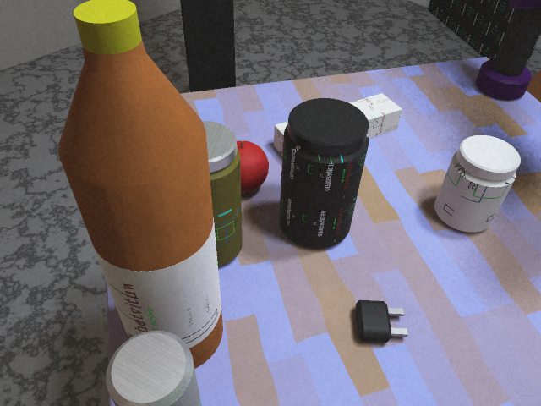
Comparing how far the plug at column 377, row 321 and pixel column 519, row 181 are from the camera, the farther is pixel column 519, row 181.
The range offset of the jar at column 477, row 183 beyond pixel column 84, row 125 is 24.5 cm.
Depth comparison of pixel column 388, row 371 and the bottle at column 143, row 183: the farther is pixel column 388, row 371.
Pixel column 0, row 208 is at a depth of 180.4 cm.
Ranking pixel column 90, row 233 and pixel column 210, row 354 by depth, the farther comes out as pixel column 210, row 354.
